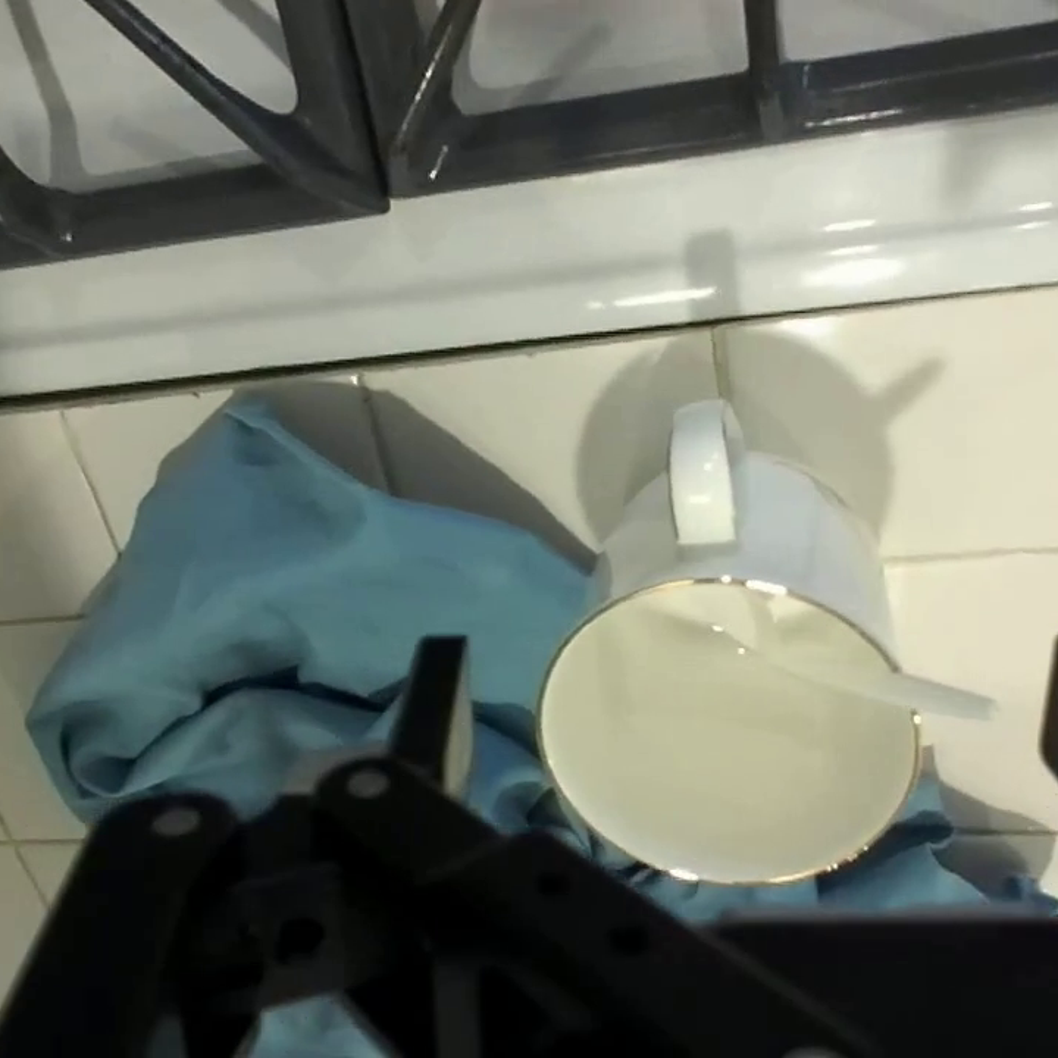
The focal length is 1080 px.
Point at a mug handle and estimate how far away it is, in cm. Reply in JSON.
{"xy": [709, 443], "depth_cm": 23.5}
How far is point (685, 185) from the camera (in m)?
0.29
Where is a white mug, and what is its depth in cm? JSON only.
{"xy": [728, 725], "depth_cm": 29.3}
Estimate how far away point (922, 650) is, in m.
0.34
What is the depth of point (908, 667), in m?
0.34
